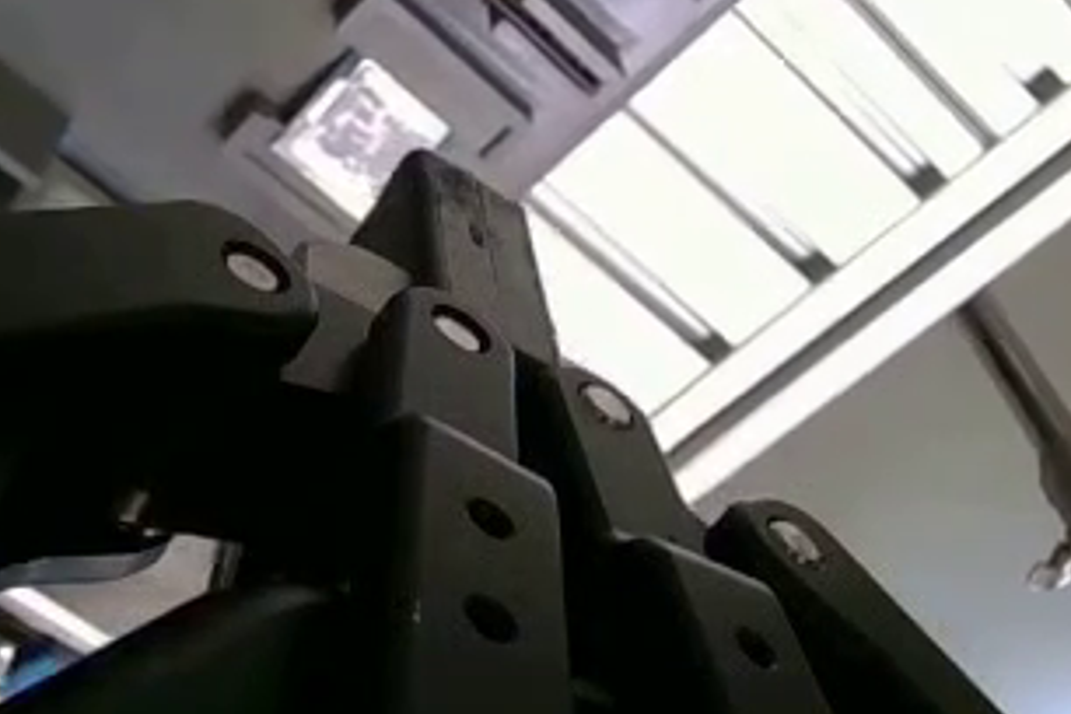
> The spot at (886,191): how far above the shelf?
0.000 m
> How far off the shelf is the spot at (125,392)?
0.262 m
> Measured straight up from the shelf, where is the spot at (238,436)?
0.256 m
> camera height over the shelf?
0.345 m
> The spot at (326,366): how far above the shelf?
0.251 m
